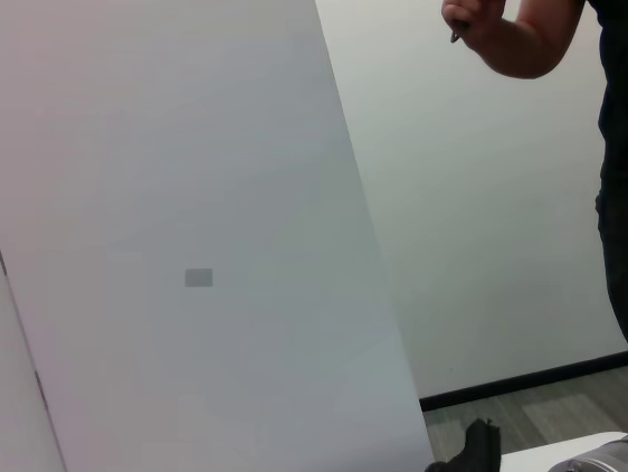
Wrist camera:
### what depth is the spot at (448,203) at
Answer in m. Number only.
1.880

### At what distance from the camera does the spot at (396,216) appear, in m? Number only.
1.872

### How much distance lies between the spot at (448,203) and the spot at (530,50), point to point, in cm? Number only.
95.5

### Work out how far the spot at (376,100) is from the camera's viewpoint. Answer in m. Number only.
1.814

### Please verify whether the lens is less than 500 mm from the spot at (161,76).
no

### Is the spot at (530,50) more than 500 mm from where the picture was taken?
yes

